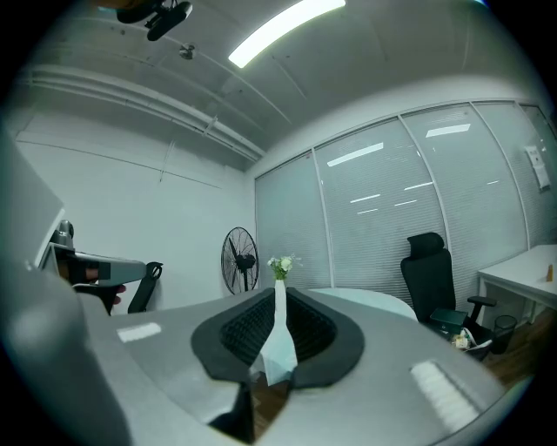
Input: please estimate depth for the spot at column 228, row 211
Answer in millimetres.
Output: 1978 millimetres
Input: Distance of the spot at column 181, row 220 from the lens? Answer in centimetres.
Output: 143 centimetres
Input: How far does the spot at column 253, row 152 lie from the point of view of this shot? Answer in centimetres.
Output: 209 centimetres
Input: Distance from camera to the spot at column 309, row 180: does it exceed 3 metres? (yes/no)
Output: No
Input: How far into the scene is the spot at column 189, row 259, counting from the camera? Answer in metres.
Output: 1.41 metres
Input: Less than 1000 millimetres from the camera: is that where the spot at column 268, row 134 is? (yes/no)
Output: No
